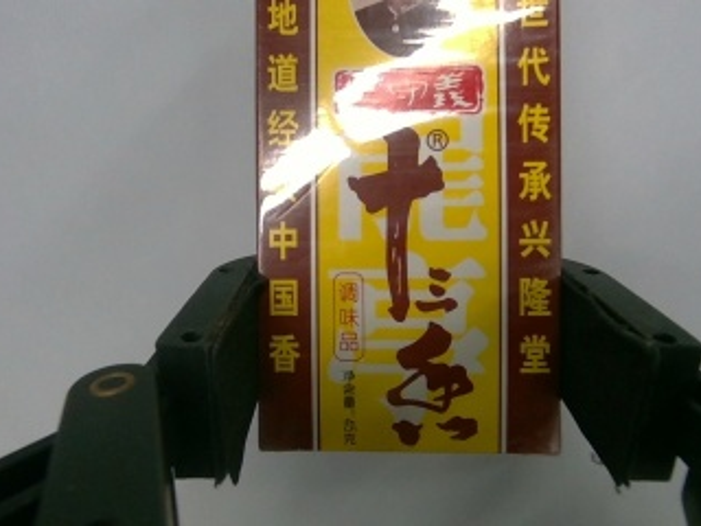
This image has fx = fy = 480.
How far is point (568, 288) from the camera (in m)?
0.080
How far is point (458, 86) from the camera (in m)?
0.081
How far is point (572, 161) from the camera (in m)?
0.117
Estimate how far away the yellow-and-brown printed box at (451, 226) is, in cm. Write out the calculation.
Real span ≈ 5.1 cm
Endpoints: (259, 226), (557, 226)
Apparent span = 557 − 259 = 298 px
Distance from the camera = focal length × real span ÷ apparent span = 480 × 5.1 ÷ 298 = 8.2 cm
